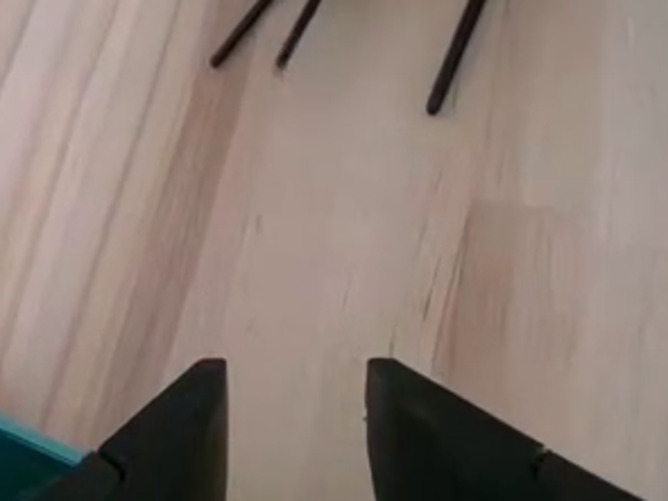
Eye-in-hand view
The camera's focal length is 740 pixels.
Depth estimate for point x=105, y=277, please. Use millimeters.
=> 327 millimeters, roughly.
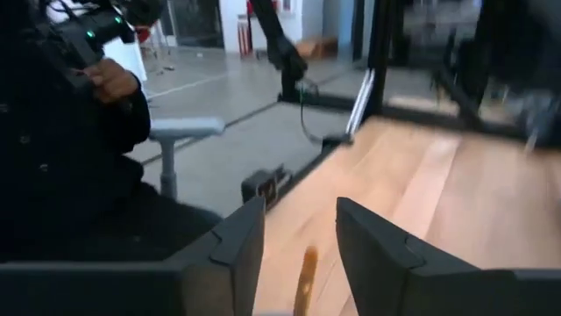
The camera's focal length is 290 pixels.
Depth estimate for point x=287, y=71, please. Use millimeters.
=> 778 millimeters, roughly.
